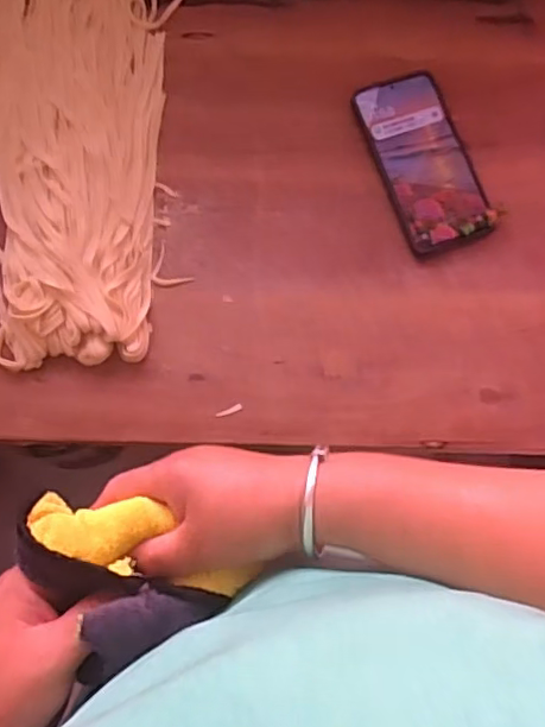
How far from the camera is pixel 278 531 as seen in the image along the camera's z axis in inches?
12.84

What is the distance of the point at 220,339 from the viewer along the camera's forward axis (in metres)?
0.566

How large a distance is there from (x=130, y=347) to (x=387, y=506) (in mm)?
297

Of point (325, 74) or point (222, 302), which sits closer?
point (222, 302)

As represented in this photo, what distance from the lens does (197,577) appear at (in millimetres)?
347

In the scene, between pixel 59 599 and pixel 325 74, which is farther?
pixel 325 74

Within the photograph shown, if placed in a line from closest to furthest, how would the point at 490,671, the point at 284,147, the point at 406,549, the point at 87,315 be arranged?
the point at 490,671 → the point at 406,549 → the point at 87,315 → the point at 284,147

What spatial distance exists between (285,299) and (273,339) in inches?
1.42

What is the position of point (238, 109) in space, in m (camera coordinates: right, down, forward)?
(-0.032, -0.233, 0.620)

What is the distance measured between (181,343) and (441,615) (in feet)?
1.307

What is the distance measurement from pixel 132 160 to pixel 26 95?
0.117 meters

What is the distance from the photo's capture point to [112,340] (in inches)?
21.30

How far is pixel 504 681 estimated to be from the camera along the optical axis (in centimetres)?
16.4

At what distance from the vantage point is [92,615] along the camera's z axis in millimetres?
301

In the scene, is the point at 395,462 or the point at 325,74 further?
the point at 325,74

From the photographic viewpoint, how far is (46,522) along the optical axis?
0.338 meters

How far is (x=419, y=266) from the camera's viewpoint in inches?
23.14

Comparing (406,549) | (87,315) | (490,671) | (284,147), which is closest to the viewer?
(490,671)

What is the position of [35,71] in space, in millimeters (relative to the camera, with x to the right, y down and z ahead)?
(-216, -265, 607)

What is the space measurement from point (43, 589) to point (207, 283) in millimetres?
312

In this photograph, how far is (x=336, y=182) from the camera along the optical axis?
1.984 feet

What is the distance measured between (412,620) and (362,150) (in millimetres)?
491

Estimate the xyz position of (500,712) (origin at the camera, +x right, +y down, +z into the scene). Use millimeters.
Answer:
(52, 80, 156)
